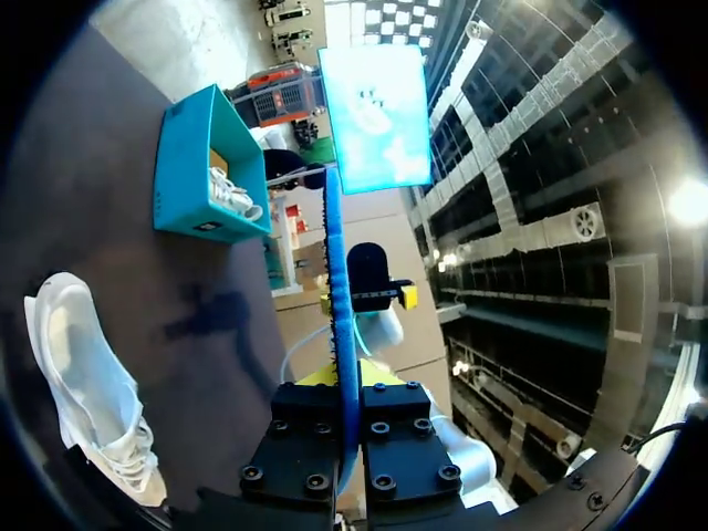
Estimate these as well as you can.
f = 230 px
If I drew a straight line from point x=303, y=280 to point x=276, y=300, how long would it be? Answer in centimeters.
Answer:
65.9 cm.
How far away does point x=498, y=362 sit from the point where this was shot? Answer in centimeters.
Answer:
545.1 cm.
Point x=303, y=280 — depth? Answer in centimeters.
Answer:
178.6 cm.
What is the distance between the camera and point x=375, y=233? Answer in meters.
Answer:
2.455 m.
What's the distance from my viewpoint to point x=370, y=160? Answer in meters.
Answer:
1.411 m.
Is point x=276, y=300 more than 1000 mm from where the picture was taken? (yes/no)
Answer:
Yes.
